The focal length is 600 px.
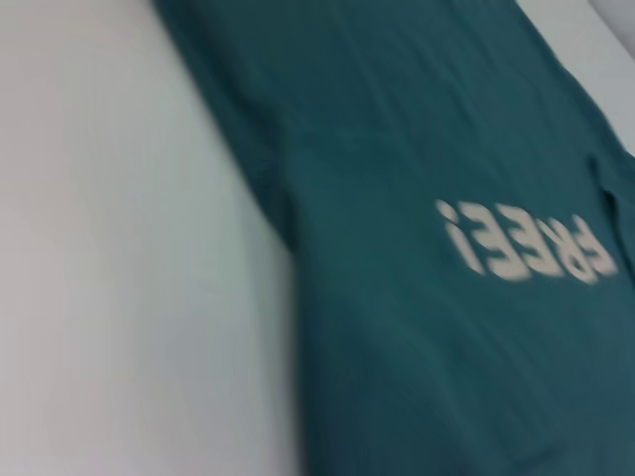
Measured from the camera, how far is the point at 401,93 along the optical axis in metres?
0.436

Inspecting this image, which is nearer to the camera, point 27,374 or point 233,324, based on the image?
point 27,374

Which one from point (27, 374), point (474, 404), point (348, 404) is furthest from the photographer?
point (474, 404)

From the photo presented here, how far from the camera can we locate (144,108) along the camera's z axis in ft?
0.943

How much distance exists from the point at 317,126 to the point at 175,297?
15.8 cm

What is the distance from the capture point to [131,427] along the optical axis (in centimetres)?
19.9

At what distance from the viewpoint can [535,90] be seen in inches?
23.34

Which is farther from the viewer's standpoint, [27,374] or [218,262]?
[218,262]

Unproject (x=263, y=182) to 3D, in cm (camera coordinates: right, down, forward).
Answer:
(-2.3, -2.9, 29.5)

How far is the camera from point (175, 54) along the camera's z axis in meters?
0.324

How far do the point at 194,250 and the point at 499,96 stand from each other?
1.232ft

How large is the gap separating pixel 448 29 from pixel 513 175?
0.603 ft

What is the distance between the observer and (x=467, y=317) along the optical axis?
320mm

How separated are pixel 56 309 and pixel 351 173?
186mm

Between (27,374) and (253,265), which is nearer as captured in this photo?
(27,374)

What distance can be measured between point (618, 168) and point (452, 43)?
0.201 metres

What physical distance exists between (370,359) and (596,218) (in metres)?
0.319

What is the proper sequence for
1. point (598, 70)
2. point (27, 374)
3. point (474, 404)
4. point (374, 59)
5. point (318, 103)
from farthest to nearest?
point (598, 70), point (374, 59), point (318, 103), point (474, 404), point (27, 374)

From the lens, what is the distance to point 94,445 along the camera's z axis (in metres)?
0.189

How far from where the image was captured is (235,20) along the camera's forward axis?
1.218ft

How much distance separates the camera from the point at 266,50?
1.219 ft

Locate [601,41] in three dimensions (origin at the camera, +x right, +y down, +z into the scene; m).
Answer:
(0.421, -0.292, 0.885)

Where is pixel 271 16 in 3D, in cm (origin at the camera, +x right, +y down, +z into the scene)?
(-2.6, -14.8, 39.9)
